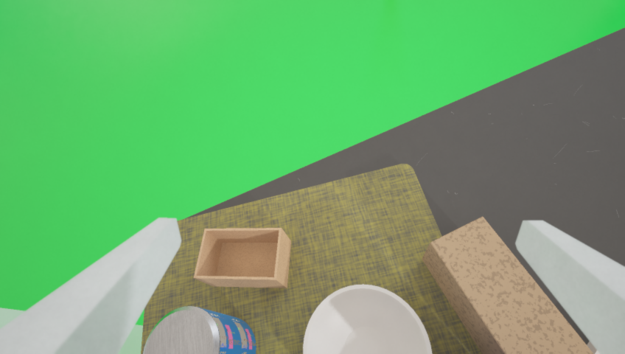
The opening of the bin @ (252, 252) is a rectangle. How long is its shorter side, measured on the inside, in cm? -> 6 centimetres.
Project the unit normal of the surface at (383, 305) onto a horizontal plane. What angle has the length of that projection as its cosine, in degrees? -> 44°.
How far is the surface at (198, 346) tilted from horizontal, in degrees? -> 0°.
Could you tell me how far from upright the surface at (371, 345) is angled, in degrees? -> 90°.
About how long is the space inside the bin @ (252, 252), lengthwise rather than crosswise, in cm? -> 10 centimetres.
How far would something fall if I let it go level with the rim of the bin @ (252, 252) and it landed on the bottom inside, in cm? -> 5 centimetres.
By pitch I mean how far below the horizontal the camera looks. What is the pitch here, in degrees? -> 59°.
